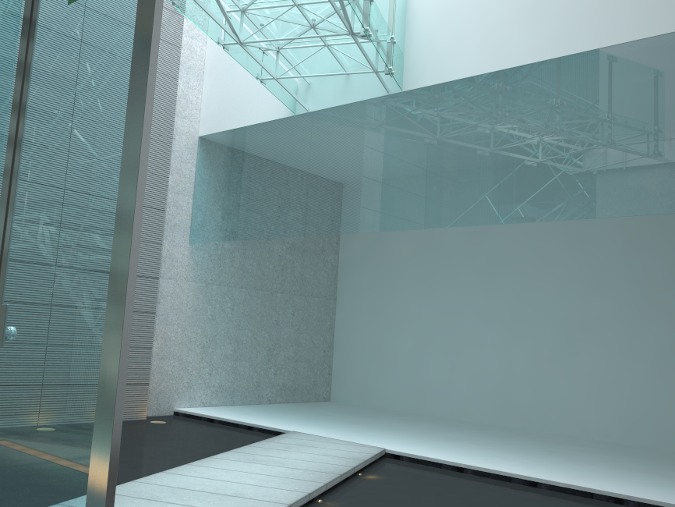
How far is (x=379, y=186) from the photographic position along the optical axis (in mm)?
5294

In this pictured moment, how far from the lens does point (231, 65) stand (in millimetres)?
6635

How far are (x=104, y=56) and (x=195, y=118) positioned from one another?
4.74 meters

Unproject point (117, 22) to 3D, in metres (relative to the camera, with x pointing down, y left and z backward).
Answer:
(-0.72, 0.69, -2.13)

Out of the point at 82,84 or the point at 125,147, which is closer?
the point at 125,147

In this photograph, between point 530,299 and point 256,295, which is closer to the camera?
point 530,299

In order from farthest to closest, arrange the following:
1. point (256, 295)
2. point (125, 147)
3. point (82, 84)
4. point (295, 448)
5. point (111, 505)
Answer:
point (256, 295) > point (295, 448) > point (82, 84) > point (125, 147) > point (111, 505)

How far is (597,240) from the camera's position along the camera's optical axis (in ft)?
21.3

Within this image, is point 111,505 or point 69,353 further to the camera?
point 69,353

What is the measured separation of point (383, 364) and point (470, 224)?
3426 mm

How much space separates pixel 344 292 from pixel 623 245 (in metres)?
3.26

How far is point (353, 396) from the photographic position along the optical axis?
805cm

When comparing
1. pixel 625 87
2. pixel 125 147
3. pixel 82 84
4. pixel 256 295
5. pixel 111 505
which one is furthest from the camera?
pixel 256 295

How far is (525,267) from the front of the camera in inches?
272

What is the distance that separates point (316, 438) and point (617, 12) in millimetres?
3558

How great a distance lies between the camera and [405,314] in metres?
7.73

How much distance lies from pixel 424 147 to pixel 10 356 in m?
3.47

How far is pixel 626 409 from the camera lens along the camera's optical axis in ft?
20.2

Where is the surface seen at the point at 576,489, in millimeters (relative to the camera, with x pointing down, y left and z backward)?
(1371, -1389, -4080)

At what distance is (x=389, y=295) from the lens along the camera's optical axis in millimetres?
7909

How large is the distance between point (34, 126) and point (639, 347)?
5.42m

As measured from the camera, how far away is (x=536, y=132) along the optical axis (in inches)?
178

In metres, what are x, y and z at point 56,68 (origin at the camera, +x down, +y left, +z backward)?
(-0.64, 0.97, -2.35)
